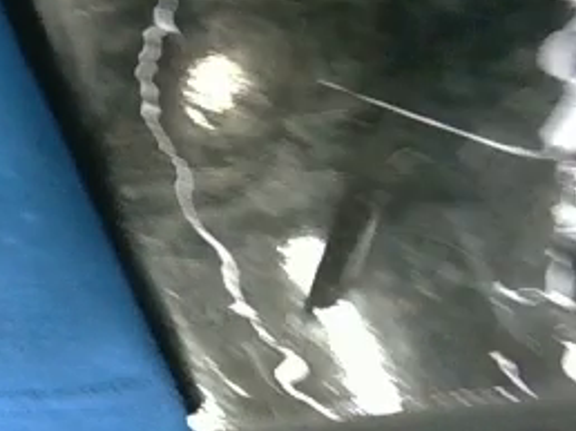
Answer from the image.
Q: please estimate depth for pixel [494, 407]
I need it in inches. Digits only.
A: 7
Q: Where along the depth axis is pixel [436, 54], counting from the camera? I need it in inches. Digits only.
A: 5
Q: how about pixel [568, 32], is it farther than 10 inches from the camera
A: no
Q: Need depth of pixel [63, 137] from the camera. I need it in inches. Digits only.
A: 5
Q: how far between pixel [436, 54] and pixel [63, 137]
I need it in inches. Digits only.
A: 2
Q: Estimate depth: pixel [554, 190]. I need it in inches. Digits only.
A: 5
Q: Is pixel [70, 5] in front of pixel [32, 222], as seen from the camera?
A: yes
